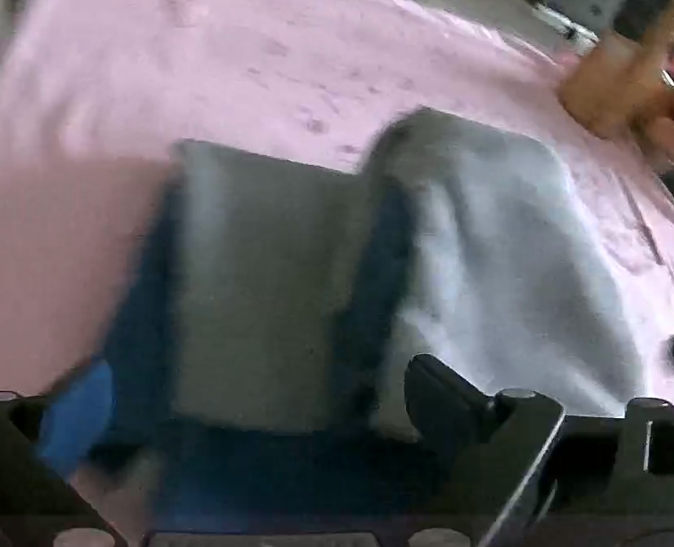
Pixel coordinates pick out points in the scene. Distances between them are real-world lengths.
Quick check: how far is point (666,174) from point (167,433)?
64.9 centimeters
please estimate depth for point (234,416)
23.0 centimeters
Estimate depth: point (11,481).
7.0 centimeters
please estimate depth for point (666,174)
64.4 centimeters
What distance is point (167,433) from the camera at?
21.5 centimeters
